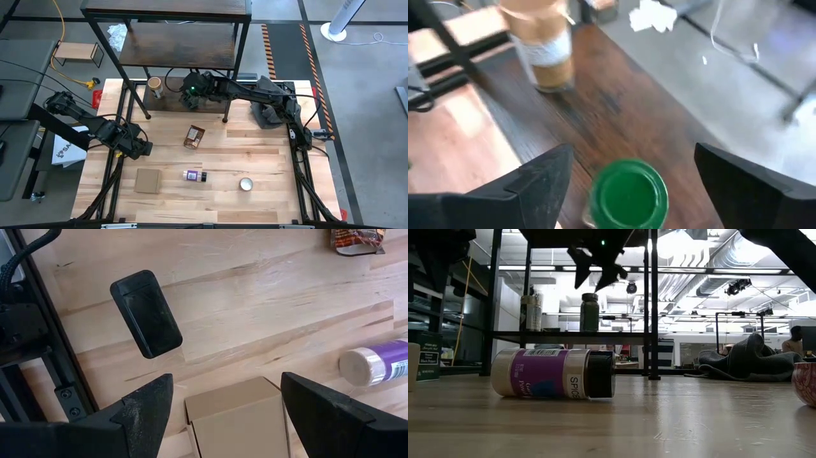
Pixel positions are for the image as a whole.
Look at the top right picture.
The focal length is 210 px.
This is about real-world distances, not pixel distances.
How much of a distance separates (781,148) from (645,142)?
4.886 ft

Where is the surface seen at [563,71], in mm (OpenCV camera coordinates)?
(-61, -52, 242)

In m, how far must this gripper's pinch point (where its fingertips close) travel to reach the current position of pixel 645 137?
0.14

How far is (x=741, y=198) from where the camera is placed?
0.07 m

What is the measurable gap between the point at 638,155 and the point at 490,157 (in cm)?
24.7

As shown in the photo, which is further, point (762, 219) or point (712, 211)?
point (712, 211)

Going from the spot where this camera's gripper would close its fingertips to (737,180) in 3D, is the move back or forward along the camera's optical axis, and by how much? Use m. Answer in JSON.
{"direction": "back", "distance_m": 0.035}

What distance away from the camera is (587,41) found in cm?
31.8

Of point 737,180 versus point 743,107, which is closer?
point 737,180

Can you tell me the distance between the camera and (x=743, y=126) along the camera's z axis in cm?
136.4

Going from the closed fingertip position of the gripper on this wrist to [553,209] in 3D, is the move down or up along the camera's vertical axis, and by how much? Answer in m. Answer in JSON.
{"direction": "down", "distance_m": 0.019}

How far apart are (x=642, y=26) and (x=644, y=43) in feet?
0.65

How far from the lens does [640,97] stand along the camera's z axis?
27.6 centimetres

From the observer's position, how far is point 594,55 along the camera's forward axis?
306 millimetres

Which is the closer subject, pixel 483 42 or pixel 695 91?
pixel 483 42

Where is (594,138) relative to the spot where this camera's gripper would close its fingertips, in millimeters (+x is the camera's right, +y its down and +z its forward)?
(-34, 9, 133)

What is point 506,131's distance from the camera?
23.8 centimetres

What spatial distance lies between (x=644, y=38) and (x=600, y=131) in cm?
161.4

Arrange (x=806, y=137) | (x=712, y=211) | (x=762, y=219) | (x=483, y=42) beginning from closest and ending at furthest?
(x=762, y=219) < (x=712, y=211) < (x=483, y=42) < (x=806, y=137)

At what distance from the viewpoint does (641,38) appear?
1695mm

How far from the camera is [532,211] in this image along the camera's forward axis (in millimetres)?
65

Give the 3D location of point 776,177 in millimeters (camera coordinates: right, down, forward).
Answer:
(53, 20, 66)

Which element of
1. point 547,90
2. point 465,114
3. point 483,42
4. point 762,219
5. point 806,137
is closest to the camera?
point 762,219

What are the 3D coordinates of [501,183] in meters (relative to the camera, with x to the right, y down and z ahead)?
(-0.035, 0.021, 0.063)

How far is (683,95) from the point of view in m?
1.45

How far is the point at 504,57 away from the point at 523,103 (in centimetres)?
8.6

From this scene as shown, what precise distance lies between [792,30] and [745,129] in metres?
1.40
